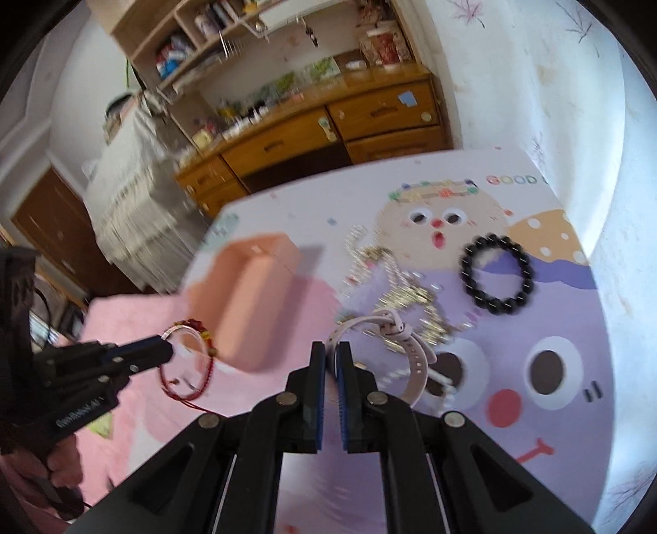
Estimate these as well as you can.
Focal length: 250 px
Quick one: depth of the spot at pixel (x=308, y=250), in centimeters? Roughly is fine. 35 cm.
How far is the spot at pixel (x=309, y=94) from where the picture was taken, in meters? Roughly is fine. 0.76 m.
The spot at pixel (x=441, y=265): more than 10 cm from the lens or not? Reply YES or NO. YES.
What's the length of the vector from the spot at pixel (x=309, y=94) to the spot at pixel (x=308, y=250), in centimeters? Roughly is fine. 79 cm.
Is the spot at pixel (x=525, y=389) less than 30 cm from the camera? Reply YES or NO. YES.
